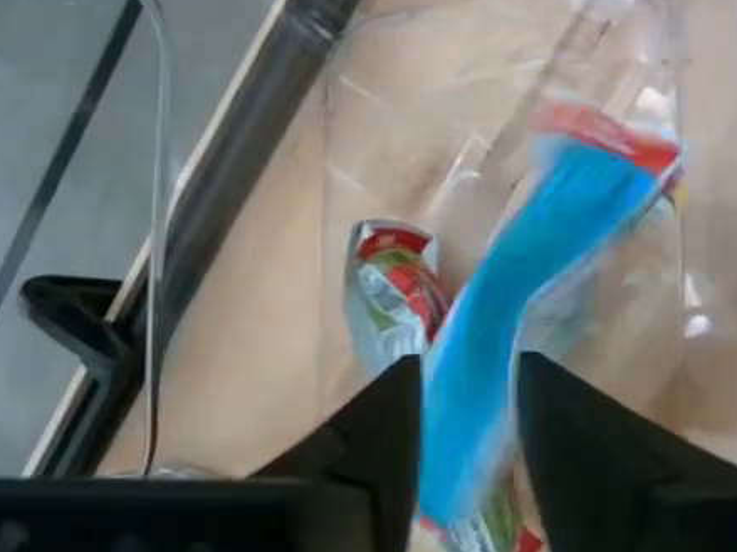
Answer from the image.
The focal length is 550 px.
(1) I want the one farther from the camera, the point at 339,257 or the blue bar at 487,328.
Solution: The point at 339,257 is further.
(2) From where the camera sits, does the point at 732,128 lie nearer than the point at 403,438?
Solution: no
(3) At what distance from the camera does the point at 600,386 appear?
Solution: The point at 600,386 sits about 0.196 m away.
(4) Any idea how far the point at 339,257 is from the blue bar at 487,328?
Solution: I get 0.122 m.
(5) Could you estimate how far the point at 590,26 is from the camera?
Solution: It's roughly 0.206 m from the lens.
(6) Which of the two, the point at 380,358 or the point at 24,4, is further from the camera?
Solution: My answer is the point at 24,4.
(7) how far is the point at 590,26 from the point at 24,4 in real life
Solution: About 1.919 m, straight-line.
